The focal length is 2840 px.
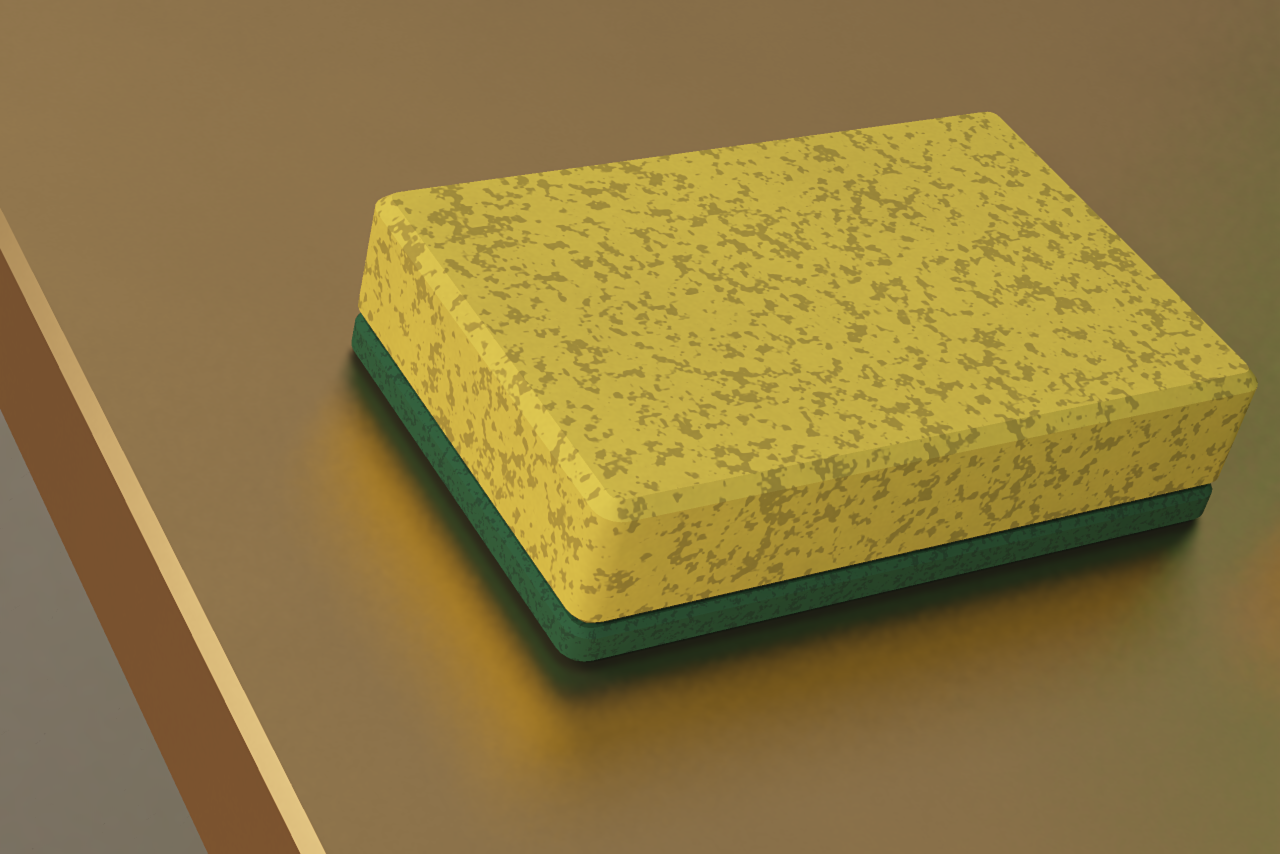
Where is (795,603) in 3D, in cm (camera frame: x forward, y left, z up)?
(38.3, -2.1, -2.4)

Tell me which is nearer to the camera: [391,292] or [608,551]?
[608,551]

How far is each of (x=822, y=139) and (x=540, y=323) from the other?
0.072m

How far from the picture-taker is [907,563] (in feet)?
1.283

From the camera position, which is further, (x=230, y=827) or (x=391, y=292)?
(x=391, y=292)

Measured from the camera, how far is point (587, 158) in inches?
18.25

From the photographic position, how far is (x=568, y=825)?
34.7cm

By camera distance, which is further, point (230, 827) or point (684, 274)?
point (684, 274)

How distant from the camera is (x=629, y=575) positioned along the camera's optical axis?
36.2 centimetres

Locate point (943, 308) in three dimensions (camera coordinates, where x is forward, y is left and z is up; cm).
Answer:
(40.2, -4.3, 1.7)

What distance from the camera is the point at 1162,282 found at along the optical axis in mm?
419

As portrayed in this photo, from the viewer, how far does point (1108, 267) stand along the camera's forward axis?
419 mm

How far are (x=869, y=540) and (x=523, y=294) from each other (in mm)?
57

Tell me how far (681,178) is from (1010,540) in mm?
71

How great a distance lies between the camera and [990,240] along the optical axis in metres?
0.418

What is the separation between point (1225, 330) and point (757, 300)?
104 mm

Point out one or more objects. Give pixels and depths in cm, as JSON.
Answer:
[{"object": "sponge", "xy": [787, 374], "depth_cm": 38.2}]

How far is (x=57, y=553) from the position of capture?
871 millimetres
